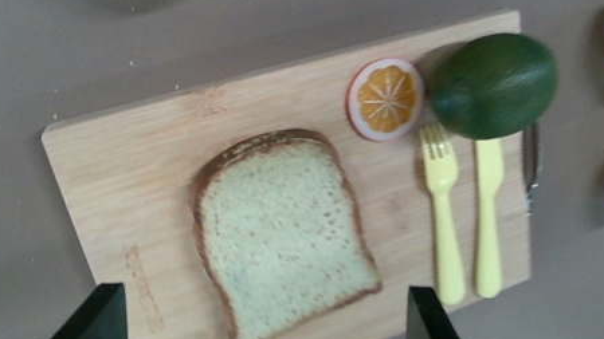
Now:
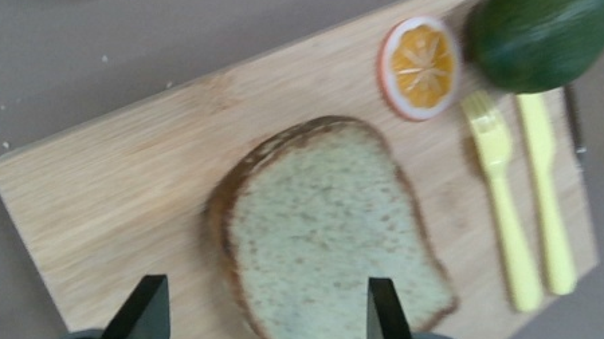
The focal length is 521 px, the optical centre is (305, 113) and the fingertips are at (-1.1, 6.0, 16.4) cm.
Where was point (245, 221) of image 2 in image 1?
[213, 200]
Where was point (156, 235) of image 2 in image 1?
[151, 196]
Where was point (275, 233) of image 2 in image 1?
[235, 212]
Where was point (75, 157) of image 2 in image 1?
[100, 135]
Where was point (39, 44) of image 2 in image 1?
[85, 49]
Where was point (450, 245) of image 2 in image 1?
[388, 241]
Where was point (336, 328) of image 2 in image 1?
[273, 286]
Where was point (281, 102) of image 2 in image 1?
[260, 113]
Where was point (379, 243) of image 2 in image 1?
[319, 231]
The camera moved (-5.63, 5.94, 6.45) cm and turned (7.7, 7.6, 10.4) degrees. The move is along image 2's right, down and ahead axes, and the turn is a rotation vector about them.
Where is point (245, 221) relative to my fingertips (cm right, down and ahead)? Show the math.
In image 1: (213, 200)
Lens distortion: small
Corrected for the turn = (213, 200) rotated by (-7.7, -7.6, -10.4) degrees = (161, 301)
Shift in x = 161 − 245 = -84 px
Pixels from centre = 161 − 305 = -144 px
Depth = (focal length × move right − pixels from centre × move ahead) ÷ shift = (521 × (-5.63) − (-144) × 6.45) ÷ (-84) = (-2933.23 − (-928.8)) ÷ (-84) = -2004.43 ÷ (-84) = 23.9 cm
Right of the camera = (x − centre x) × depth ÷ focal length = (245 − 305) × 23.9 ÷ 521 = -2.8 cm
Down from the camera = (y − centre y) × depth ÷ focal length = (221 − 113) × 23.9 ÷ 521 = 5.0 cm
Offset = (right, down, depth) − fingertips = (-2.8, 5.0, 23.9) − (-1.1, 6.0, 16.4) = (-1.7, -1.0, 7.5) cm
Between the fingers? no
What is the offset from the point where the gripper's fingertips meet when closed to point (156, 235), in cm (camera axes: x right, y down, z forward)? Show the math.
In image 1: (151, 196)
Lens distortion: small
Corrected for the turn = (151, 196) rotated by (-7.7, -7.6, -10.4) degrees = (92, 311)
Shift in y = 311 − 235 = 76 px
Pixels from centre = 311 − 113 = 198 px
Depth = (focal length × move down − pixels from centre × move ahead) ÷ shift = (521 × 5.94 − 198 × 6.45) ÷ 76 = (3094.74 − 1277.1) ÷ 76 = 1817.64 ÷ 76 = 23.9 cm
Right of the camera = (x − centre x) × depth ÷ focal length = (156 − 305) × 23.9 ÷ 521 = -6.8 cm
Down from the camera = (y − centre y) × depth ÷ focal length = (235 − 113) × 23.9 ÷ 521 = 5.6 cm
Offset = (right, down, depth) − fingertips = (-6.8, 5.6, 23.9) − (-1.1, 6.0, 16.4) = (-5.7, -0.4, 7.5) cm
Between the fingers? no
